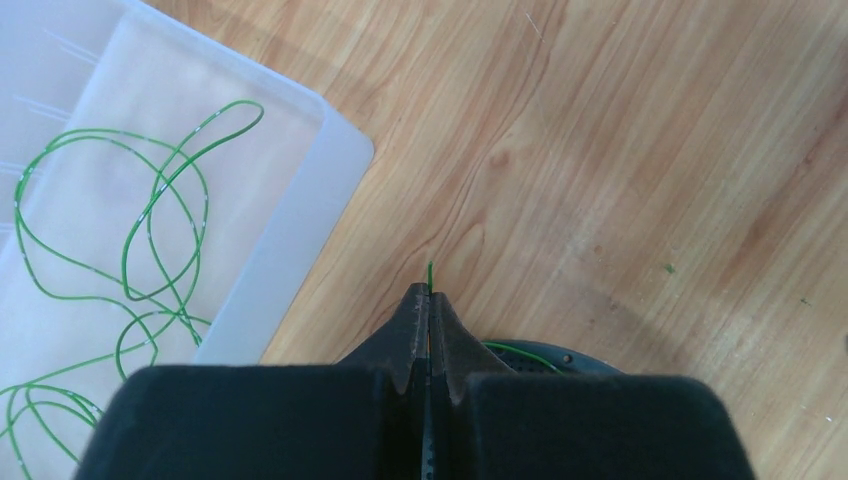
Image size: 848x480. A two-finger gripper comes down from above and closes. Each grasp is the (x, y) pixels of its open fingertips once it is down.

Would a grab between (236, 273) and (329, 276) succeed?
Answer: Yes

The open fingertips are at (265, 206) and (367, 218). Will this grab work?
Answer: Yes

